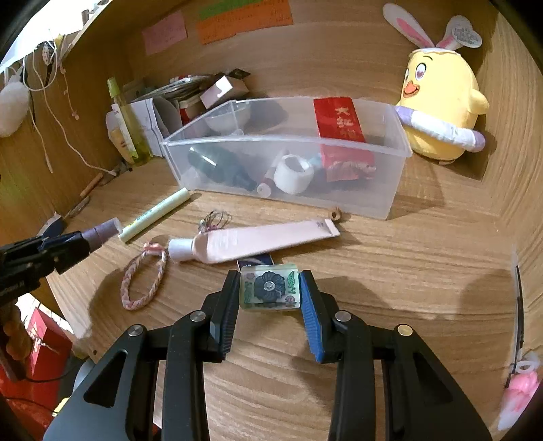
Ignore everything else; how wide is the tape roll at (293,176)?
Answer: 3.3 cm
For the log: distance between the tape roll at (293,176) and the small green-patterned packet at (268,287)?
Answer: 11.0 cm
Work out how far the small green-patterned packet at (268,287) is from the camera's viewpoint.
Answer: 11.1 cm
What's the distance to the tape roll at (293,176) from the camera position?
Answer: 18.6 cm
